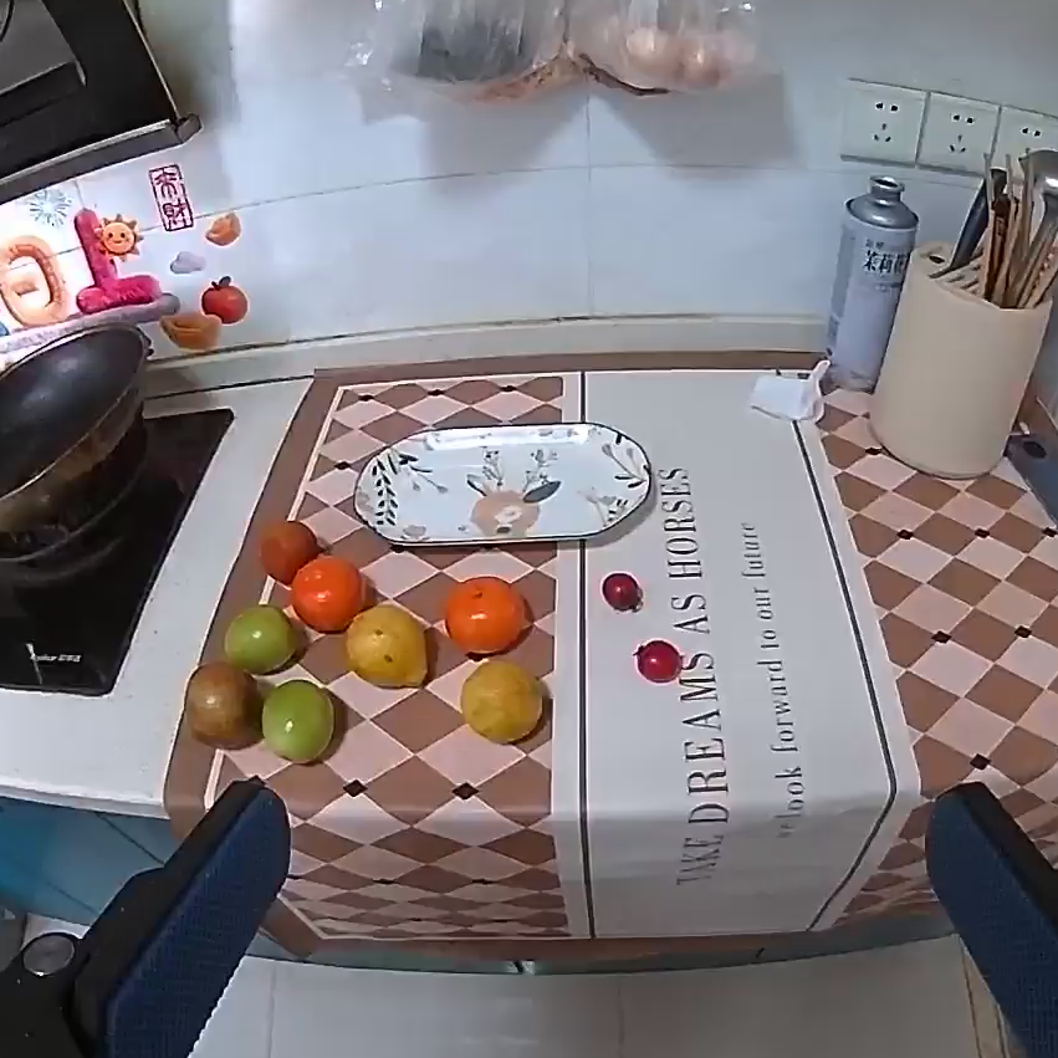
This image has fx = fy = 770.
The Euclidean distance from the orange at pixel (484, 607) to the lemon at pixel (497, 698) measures 8.3 cm.
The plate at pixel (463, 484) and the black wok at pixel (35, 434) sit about 54.5 cm from each other.
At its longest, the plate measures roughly 28.3 cm.
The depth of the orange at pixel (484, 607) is 58.5 cm.
